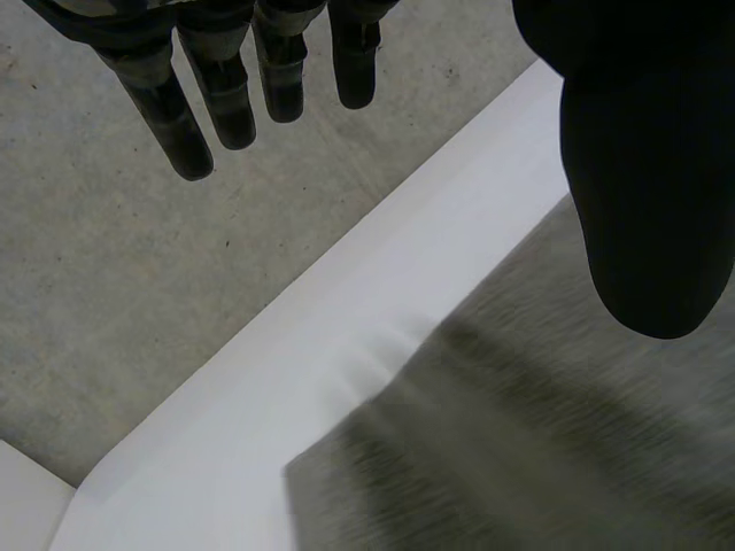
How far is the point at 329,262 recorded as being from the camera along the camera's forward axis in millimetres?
594

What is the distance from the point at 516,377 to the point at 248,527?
17.3cm

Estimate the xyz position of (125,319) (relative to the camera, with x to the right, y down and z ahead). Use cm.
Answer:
(-31.5, 5.2, 58.1)

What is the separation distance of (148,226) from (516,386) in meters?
0.517

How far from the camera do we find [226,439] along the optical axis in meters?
0.368

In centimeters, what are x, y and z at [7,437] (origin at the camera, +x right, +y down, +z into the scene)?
(-44.7, 19.7, 55.4)

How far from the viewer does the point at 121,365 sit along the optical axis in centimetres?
58.7

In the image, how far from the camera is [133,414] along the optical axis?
23.67 inches

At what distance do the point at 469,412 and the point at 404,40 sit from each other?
0.600 m

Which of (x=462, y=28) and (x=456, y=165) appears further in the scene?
(x=462, y=28)

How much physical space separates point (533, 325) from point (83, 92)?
57.0 centimetres

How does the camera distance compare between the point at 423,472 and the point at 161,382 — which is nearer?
the point at 423,472

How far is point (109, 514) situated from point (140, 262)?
29.5 centimetres

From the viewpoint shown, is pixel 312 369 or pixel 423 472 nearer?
pixel 423 472

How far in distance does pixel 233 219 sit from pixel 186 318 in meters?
0.148

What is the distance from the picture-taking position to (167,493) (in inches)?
14.40

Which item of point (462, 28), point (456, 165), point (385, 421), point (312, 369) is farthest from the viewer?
point (462, 28)

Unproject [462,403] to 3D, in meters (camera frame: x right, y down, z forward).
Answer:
(0.047, 0.063, 0.228)

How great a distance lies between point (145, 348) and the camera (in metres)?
0.594

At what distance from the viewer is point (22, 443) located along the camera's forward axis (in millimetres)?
561

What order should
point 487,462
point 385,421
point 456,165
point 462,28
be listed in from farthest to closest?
1. point 462,28
2. point 456,165
3. point 385,421
4. point 487,462

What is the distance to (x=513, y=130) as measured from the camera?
50.6 cm

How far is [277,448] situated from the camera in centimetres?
30.4
